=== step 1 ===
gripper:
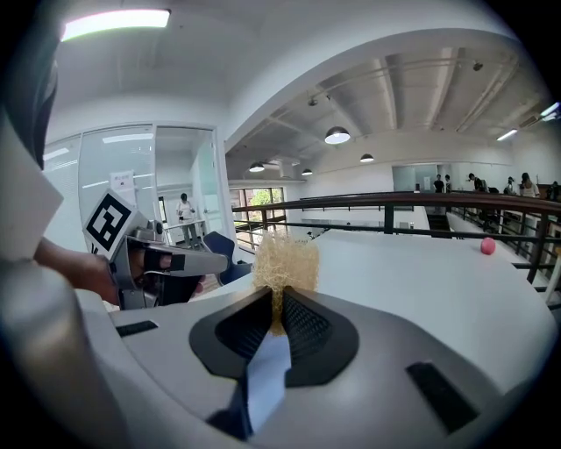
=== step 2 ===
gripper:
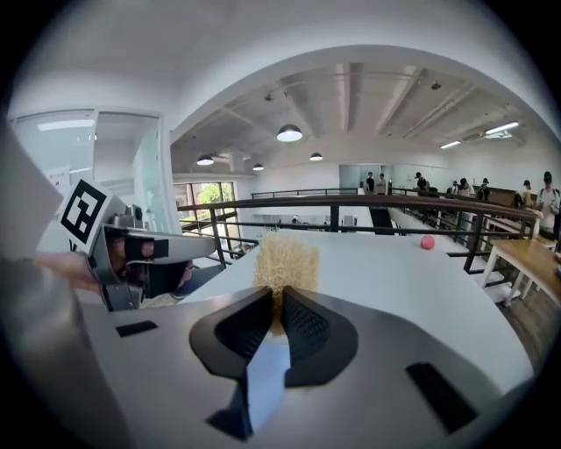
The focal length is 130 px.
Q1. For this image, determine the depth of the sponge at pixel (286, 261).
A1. Approximately 0.11 m

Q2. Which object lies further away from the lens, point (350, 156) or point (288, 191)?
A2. Point (288, 191)

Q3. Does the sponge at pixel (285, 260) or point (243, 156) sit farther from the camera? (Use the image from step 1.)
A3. Point (243, 156)

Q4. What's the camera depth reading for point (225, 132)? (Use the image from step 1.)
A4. Approximately 1.96 m

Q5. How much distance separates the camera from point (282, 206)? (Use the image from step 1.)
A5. Approximately 1.42 m

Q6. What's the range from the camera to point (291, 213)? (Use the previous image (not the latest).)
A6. Approximately 7.62 m

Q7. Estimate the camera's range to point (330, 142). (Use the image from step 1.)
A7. Approximately 2.56 m

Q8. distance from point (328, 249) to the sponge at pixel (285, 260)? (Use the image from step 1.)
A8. Approximately 0.58 m

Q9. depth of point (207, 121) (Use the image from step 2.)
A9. Approximately 3.12 m

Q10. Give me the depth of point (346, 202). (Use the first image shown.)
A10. Approximately 0.93 m

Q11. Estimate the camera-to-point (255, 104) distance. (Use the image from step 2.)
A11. Approximately 3.01 m

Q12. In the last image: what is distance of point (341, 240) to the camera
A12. Approximately 0.72 m

